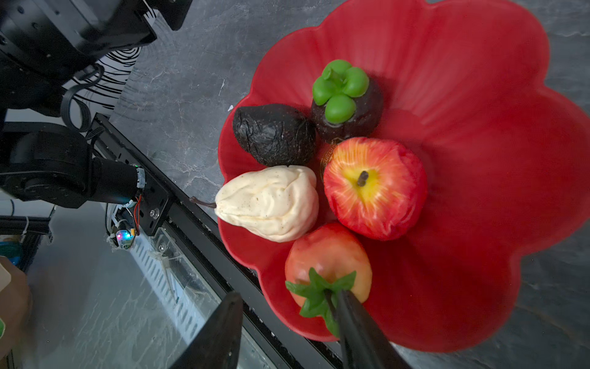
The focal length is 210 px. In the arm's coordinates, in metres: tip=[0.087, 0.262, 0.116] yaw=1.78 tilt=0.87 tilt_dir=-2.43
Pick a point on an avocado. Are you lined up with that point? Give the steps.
Avocado: at (274, 134)
Spot straight below the gripper: (306, 290)
Offset right in the picture ≈ -0.036 m
Offset up in the picture ≈ 0.109 m
Picture right, in the arm's axes = (cos(yaw), sin(yaw)) = (cos(1.78), sin(1.78)) = (-0.208, 0.978)
Picture up, in the arm's axes = (-sin(yaw), cos(yaw)) = (-0.978, -0.208)
Move = offset right × picture right + offset up × picture up = -0.036 × (-0.208, 0.978) + 0.109 × (-0.978, -0.208) = (-0.099, -0.058) m
New position = tip + move = (0.087, 0.262) + (-0.099, -0.058) = (-0.012, 0.204) m
Length of the move = √((-0.099)² + (-0.058)²) = 0.115 m
Lined up (within 0.02 m)? 0.115 ≥ 0.02, so no
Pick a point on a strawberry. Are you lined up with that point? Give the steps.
Strawberry: at (329, 255)
Spot straight below the gripper: (306, 290)
Offset right in the picture ≈ 0.010 m
Offset up in the picture ≈ 0.017 m
Picture right, in the arm's axes = (cos(yaw), sin(yaw)) = (cos(1.78), sin(1.78)) = (-0.208, 0.978)
Picture up, in the arm's axes = (-sin(yaw), cos(yaw)) = (-0.978, -0.208)
Move = offset right × picture right + offset up × picture up = 0.010 × (-0.208, 0.978) + 0.017 × (-0.978, -0.208) = (-0.019, 0.006) m
New position = tip + move = (0.087, 0.262) + (-0.019, 0.006) = (0.068, 0.268) m
Length of the move = √((-0.019)² + 0.006²) = 0.01992 m
Lined up (within 0.02 m)? 0.01992 < 0.02, so yes
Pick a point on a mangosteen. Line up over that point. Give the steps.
Mangosteen: at (345, 95)
Spot straight below the gripper: (306, 290)
Offset right in the picture ≈ 0.024 m
Offset up in the picture ≈ 0.124 m
Picture right, in the arm's axes = (cos(yaw), sin(yaw)) = (cos(1.78), sin(1.78)) = (-0.208, 0.978)
Picture up, in the arm's axes = (-sin(yaw), cos(yaw)) = (-0.978, -0.208)
Move = offset right × picture right + offset up × picture up = 0.024 × (-0.208, 0.978) + 0.124 × (-0.978, -0.208) = (-0.126, -0.002) m
New position = tip + move = (0.087, 0.262) + (-0.126, -0.002) = (-0.039, 0.260) m
Length of the move = √((-0.126)² + (-0.002)²) = 0.126 m
Lined up already (within 0.02 m)? 0.126 ≥ 0.02, so no
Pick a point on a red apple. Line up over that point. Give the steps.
Red apple: at (373, 188)
Spot straight below the gripper: (306, 290)
Offset right in the picture ≈ 0.039 m
Offset up in the picture ≈ 0.053 m
Picture right, in the arm's axes = (cos(yaw), sin(yaw)) = (cos(1.78), sin(1.78)) = (-0.208, 0.978)
Picture up, in the arm's axes = (-sin(yaw), cos(yaw)) = (-0.978, -0.208)
Move = offset right × picture right + offset up × picture up = 0.039 × (-0.208, 0.978) + 0.053 × (-0.978, -0.208) = (-0.060, 0.027) m
New position = tip + move = (0.087, 0.262) + (-0.060, 0.027) = (0.027, 0.289) m
Length of the move = √((-0.060)² + 0.027²) = 0.066 m
Lined up already (within 0.02 m)? 0.066 ≥ 0.02, so no
